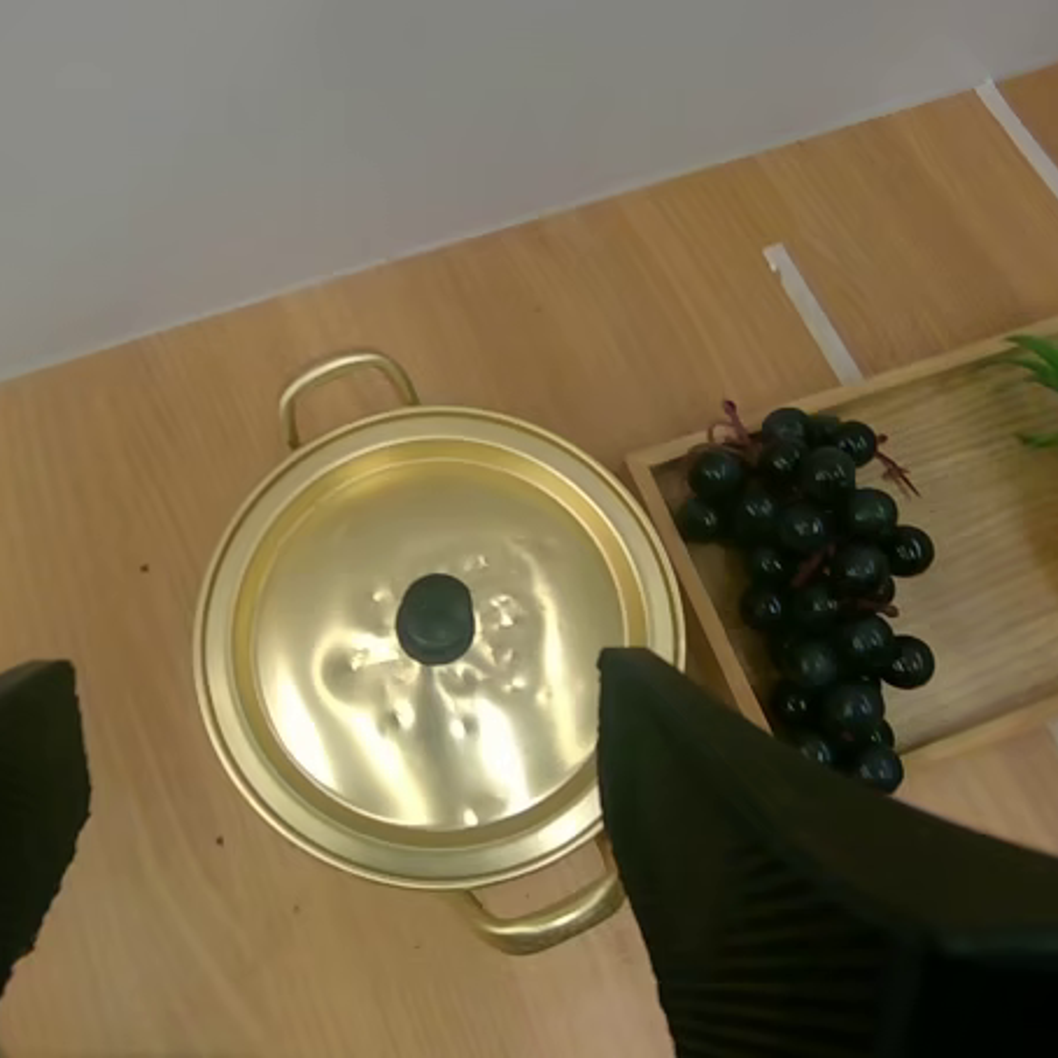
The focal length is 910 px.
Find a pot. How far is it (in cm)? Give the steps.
Position in the image: (418, 590)
Endpoints: (346, 871), (552, 434)
Apparent span = sqrt((552 - 346)**2 + (871 - 434)**2) = 483 px
Actual span ~ 16.9 cm
Depth = focal length * actual span / apparent span = 910 * 16.9 / 483 = 31.8 cm
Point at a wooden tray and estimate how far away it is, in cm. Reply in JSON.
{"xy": [1035, 628], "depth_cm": 38.4}
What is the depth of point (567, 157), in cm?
44.4
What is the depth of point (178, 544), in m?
0.41
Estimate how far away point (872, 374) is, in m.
0.44
